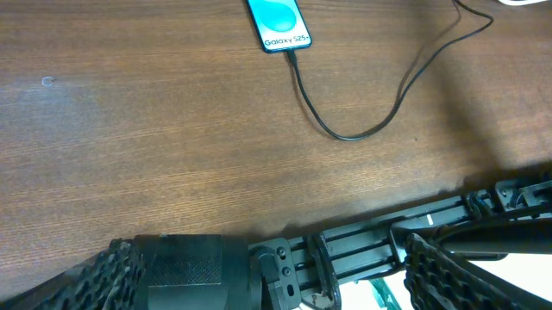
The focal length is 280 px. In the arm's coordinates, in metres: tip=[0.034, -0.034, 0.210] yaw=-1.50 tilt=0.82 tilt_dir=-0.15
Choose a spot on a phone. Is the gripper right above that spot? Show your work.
Phone: pixel (282, 31)
Where the gripper would land: (227, 253)
Gap right in the image ≈ 0.059 m
Gap up in the image ≈ 0.303 m
Image right, in the arm's axes = (cos(yaw), sin(yaw)) = (cos(-1.50), sin(-1.50)) = (0.071, -0.997)
Image up, in the arm's axes = (-sin(yaw), cos(yaw)) = (0.997, 0.071)
Move = gap right · image right + gap up · image up = 0.059 · (0.071, -0.997) + 0.303 · (0.997, 0.071) = (0.306, -0.037) m
New position = tip + move = (0.034, -0.034) + (0.306, -0.037) = (0.340, -0.071) m
Distance to move = √(0.306² + (-0.037)²) = 0.308 m
Lined up (within 0.02 m)? 0.308 ≥ 0.02, so no
